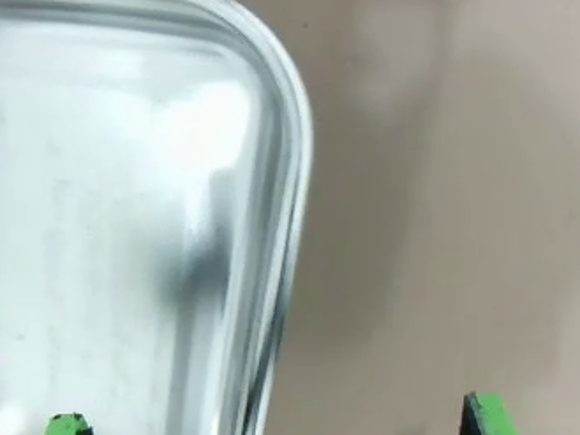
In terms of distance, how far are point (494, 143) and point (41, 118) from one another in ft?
0.399

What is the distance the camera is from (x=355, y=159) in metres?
0.166

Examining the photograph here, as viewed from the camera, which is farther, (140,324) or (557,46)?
(140,324)

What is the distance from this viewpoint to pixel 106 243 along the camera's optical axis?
0.571 feet

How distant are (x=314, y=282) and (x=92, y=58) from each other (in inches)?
3.36

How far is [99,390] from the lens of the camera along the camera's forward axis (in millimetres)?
187

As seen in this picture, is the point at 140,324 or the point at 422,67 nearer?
the point at 422,67

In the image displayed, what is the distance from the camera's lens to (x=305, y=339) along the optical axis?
0.181 m

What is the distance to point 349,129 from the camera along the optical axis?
6.47 inches

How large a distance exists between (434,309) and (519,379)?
3.7 centimetres

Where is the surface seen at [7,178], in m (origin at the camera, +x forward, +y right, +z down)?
(0.170, -0.080, -0.012)

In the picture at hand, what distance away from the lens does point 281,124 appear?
15.9 cm

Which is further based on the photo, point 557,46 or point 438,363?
point 438,363

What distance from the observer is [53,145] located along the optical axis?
167 mm

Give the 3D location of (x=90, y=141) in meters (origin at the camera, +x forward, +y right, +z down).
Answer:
(0.166, -0.053, -0.021)

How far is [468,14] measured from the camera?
15.5cm

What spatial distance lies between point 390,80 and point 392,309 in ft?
0.207

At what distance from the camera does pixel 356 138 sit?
0.541ft

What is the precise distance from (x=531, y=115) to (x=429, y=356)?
0.074 meters

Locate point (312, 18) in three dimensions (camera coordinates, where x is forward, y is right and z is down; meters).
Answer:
(0.157, 0.006, -0.050)

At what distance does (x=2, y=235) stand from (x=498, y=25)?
0.488 ft
